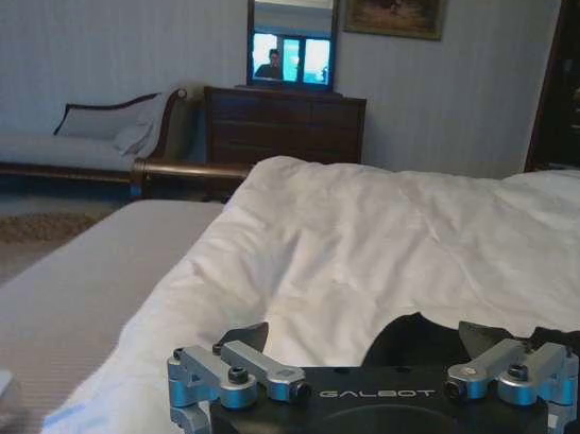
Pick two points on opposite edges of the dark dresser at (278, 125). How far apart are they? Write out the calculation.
Physical span ~ 114.0 cm
Edge pixels: (206, 125), (362, 125)
Span in the image = 362 - 206 = 156 px
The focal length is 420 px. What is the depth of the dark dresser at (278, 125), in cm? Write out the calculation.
Depth = focal length * physical span / span in the image = 420 * 114.0 / 156 = 306.9 cm
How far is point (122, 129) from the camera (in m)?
3.301
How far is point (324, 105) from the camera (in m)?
3.056
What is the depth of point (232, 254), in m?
0.663
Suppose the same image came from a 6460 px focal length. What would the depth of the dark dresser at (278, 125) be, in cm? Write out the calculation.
Depth = focal length * physical span / span in the image = 6460 * 114.0 / 156 = 4720.8 cm
